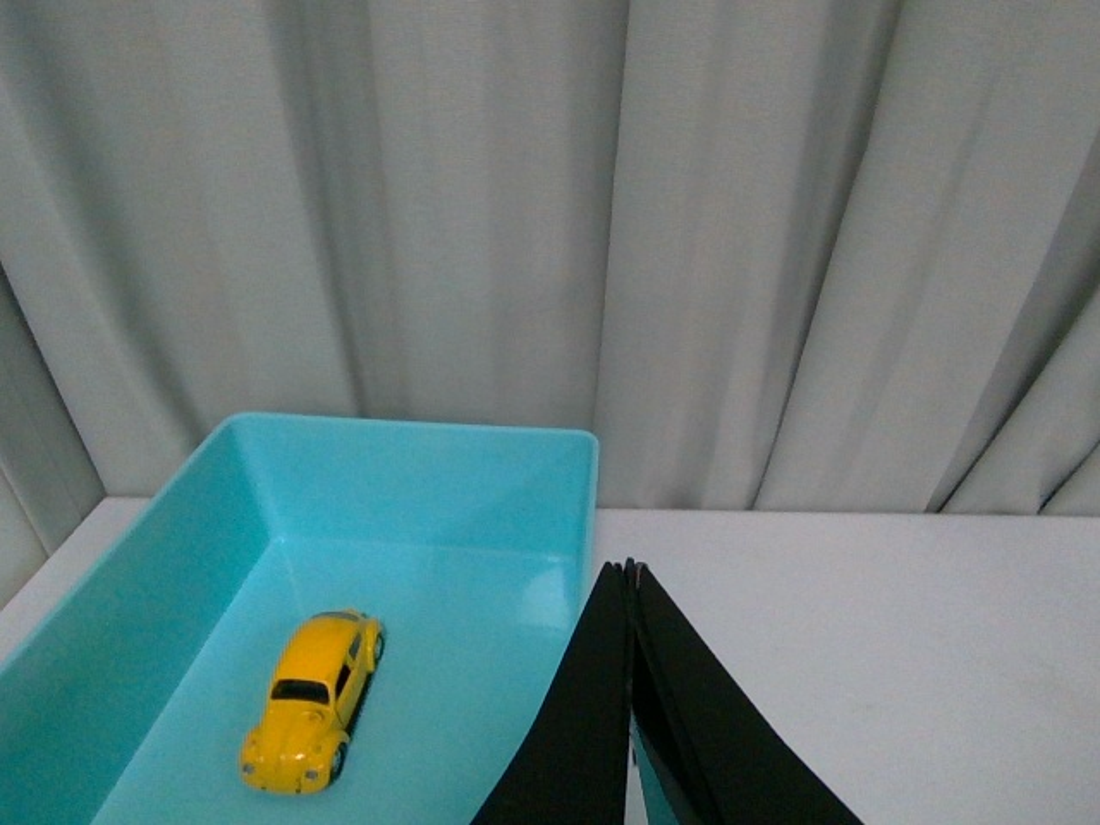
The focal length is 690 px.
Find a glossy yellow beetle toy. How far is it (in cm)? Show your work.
Position in the image: (296, 751)
Opposite edges: (280, 790), (343, 610)
Apparent size = sqrt((343 - 280)**2 + (790 - 610)**2) = 191 px
Physical size ~ 9.3 cm
Distance = focal length * physical size / apparent size = 690 * 9.3 / 191 = 33.6 cm
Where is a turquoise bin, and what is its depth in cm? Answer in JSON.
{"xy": [253, 568], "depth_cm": 46.7}
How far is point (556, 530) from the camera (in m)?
0.464
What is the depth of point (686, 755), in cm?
6.6
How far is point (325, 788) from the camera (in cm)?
33.9
